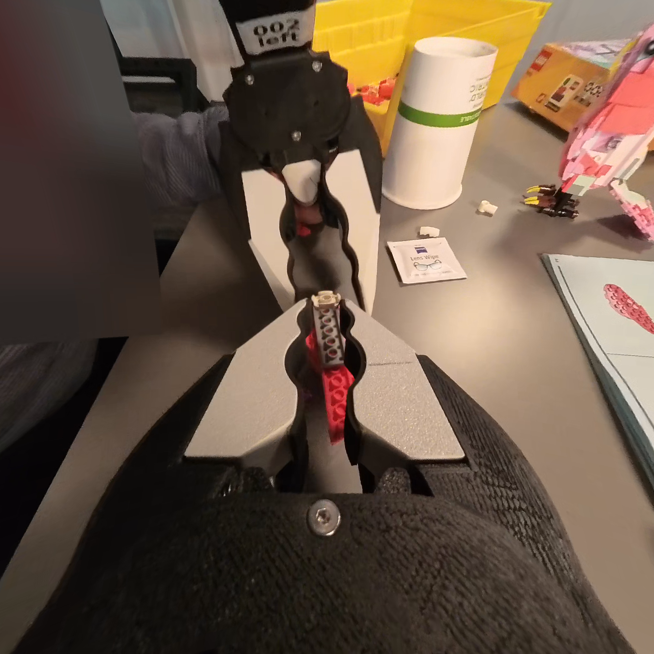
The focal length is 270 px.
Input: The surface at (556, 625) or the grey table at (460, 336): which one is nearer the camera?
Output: the surface at (556, 625)
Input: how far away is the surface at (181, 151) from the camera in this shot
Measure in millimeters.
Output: 243mm
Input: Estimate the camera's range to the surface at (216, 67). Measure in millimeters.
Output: 2136mm
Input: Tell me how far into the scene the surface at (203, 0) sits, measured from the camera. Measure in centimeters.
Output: 186cm
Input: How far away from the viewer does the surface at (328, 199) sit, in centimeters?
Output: 17cm
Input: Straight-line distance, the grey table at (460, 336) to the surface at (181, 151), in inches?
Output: 11in
